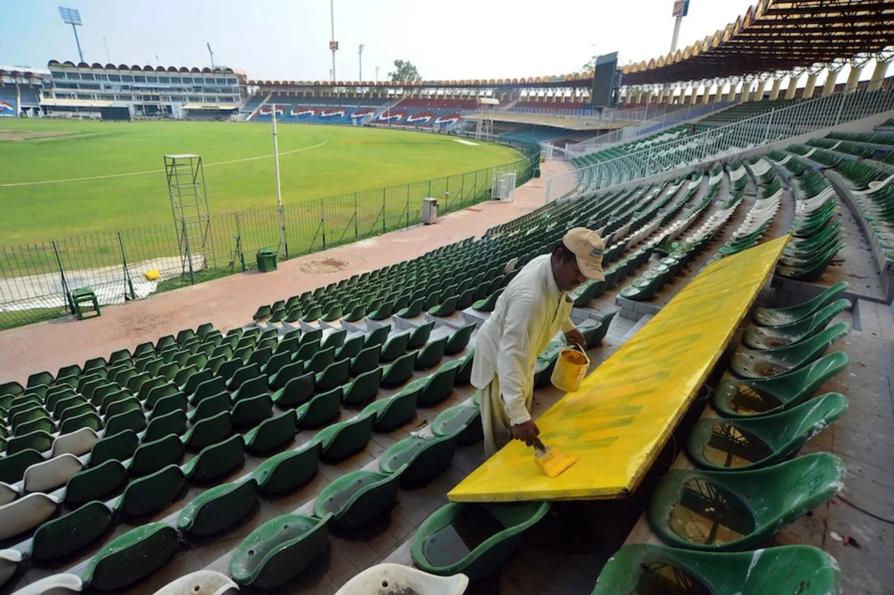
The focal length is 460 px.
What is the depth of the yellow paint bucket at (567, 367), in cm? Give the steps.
Endpoints: (578, 348), (562, 391)
Physical size ≈ 33.4 cm
Size in the image = √((578 - 562)² + (391 - 348)²) = 46 px
Distance from the camera = focal length · physical size / size in the image = 460 · 33.4 / 46 = 334.0 cm
